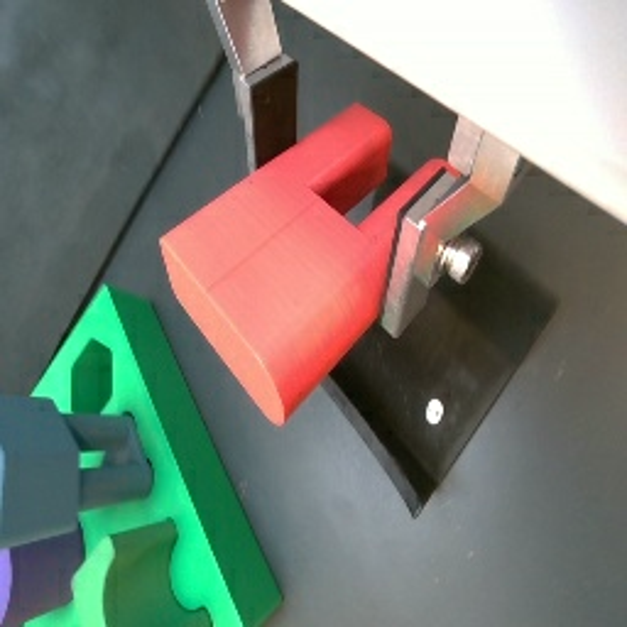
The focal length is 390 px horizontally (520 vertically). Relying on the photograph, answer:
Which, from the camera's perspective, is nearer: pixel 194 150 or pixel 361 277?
pixel 361 277

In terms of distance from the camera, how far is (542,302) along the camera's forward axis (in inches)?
7.84

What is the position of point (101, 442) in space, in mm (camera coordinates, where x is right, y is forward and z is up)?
(-137, 255, -63)

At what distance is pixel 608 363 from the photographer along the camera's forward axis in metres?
0.213

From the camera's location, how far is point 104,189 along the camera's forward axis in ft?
1.210

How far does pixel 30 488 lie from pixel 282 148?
17.7cm

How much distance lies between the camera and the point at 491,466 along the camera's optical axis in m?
0.229

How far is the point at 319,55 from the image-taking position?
0.326m

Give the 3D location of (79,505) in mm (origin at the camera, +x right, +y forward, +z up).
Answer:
(-130, 219, -82)

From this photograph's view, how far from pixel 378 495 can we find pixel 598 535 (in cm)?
12.0

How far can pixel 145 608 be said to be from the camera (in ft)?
0.737

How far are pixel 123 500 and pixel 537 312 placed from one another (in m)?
0.264

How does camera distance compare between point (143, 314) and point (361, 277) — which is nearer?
point (361, 277)

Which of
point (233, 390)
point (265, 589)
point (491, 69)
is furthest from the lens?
point (233, 390)

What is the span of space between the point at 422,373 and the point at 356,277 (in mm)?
128

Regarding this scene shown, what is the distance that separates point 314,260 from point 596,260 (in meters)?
0.187

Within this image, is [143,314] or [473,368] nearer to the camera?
[473,368]

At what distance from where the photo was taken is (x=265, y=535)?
0.922 feet

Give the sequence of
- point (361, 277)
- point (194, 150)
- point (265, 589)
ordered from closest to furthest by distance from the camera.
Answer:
point (361, 277), point (265, 589), point (194, 150)

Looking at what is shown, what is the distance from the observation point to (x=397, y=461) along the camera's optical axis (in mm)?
195

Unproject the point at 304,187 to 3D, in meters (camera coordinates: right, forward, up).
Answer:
(0.000, 0.160, 0.040)

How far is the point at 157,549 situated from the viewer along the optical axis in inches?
9.45

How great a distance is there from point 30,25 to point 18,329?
0.212 meters
